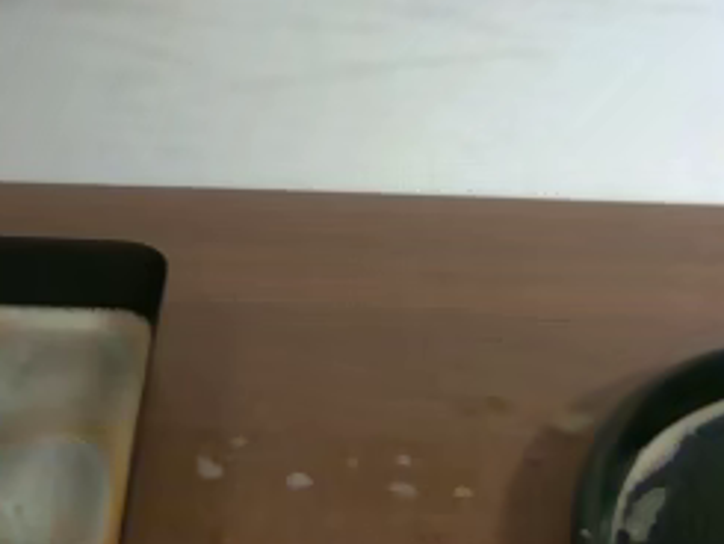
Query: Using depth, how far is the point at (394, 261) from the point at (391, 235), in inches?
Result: About 1.4 inches apart.
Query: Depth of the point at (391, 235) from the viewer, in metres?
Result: Roughly 0.578 metres from the viewpoint.
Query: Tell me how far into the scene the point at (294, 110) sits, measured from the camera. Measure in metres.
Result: I'd say 0.600 metres.
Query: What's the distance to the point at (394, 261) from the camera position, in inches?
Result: Close to 21.5 inches.
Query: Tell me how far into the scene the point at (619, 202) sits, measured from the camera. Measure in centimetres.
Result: 65.5 centimetres.
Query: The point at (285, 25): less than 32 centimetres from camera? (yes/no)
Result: No.
